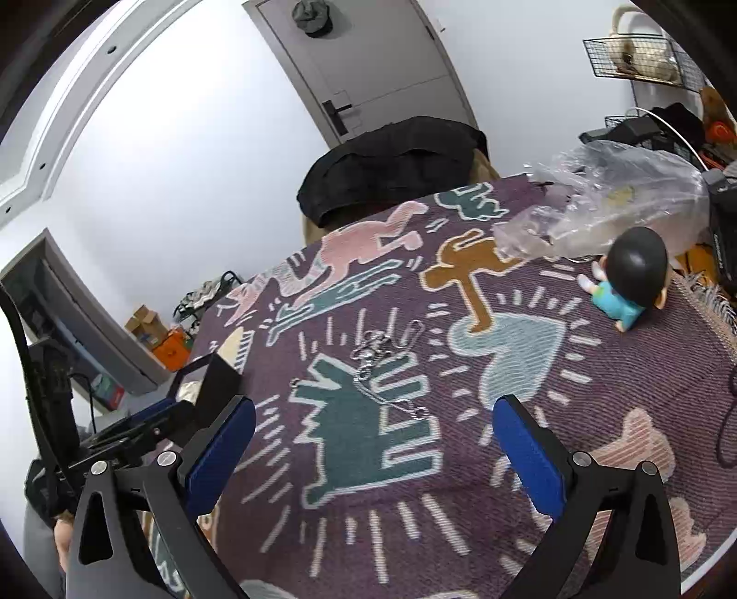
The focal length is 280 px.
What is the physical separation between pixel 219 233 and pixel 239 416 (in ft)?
6.47

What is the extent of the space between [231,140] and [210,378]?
1644 millimetres

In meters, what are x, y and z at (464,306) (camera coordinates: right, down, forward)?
(0.097, -0.012, 0.291)

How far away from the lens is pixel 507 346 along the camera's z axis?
0.23 meters

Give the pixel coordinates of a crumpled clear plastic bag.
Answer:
(613, 198)

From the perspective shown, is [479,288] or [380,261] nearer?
[479,288]

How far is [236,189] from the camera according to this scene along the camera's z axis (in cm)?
151.6

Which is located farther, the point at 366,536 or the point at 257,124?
the point at 257,124

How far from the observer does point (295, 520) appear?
19.2 cm

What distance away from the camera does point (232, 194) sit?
1531 mm

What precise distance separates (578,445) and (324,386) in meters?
0.25

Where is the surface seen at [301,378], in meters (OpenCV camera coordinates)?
(-0.084, 0.072, 0.323)

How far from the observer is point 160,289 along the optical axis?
188.1 cm

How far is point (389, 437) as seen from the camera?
0.22m

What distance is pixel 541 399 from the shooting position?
0.18m

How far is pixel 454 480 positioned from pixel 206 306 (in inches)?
80.64

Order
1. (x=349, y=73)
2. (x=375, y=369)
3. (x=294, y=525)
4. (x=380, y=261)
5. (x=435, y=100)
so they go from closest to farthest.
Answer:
(x=294, y=525)
(x=375, y=369)
(x=380, y=261)
(x=349, y=73)
(x=435, y=100)

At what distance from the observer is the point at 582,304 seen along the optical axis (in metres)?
0.22
